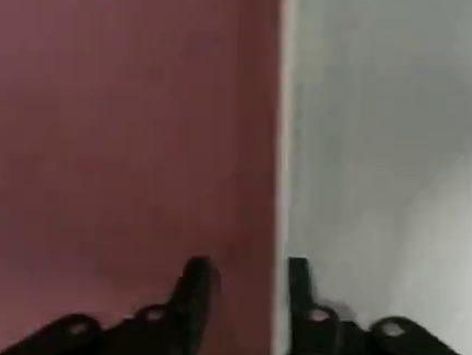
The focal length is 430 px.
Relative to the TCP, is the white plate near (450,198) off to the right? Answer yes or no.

yes

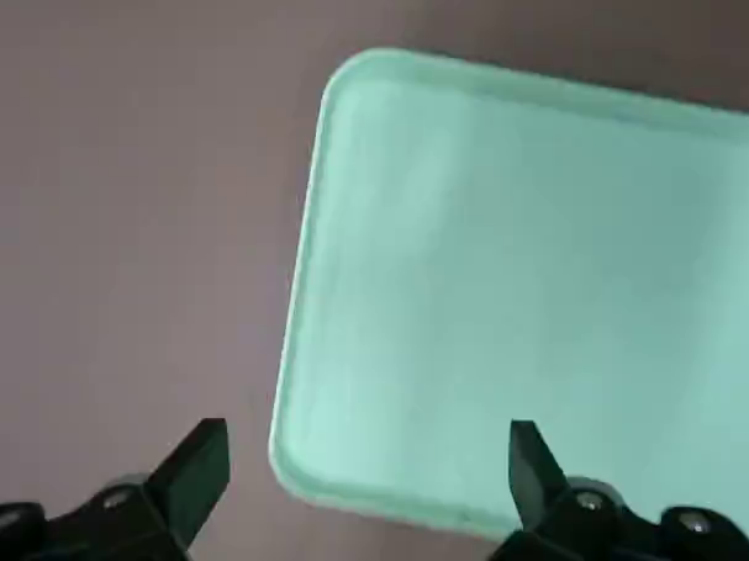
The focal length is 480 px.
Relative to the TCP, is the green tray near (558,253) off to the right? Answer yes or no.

yes

